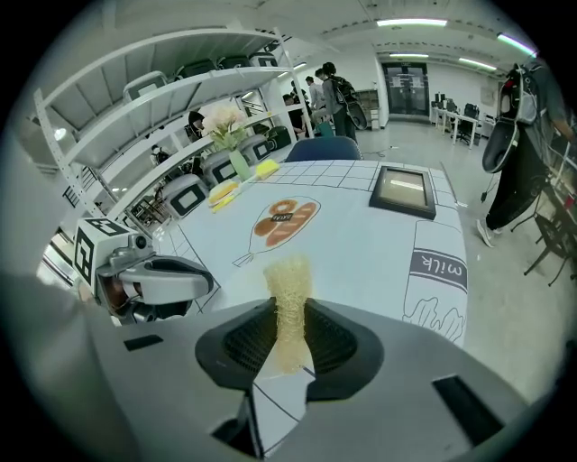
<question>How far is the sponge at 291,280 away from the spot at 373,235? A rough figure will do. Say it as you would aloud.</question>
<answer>One hundred forty-seven millimetres.</answer>
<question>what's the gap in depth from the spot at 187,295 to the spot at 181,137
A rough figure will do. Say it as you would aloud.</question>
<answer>Two thousand nine hundred one millimetres.</answer>
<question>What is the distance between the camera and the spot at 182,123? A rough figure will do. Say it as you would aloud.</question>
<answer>Two thousand seven hundred ninety-four millimetres.</answer>
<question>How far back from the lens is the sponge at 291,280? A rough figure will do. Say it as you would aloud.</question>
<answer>One hundred three millimetres.</answer>
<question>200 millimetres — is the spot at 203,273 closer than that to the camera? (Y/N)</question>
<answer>Y.</answer>
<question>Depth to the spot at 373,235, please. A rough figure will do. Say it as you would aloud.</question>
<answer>One hundred eighty-two millimetres.</answer>
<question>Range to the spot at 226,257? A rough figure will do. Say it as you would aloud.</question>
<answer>Two hundred forty-eight millimetres.</answer>
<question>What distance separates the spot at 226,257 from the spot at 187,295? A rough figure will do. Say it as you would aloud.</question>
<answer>One hundred thirty-six millimetres.</answer>
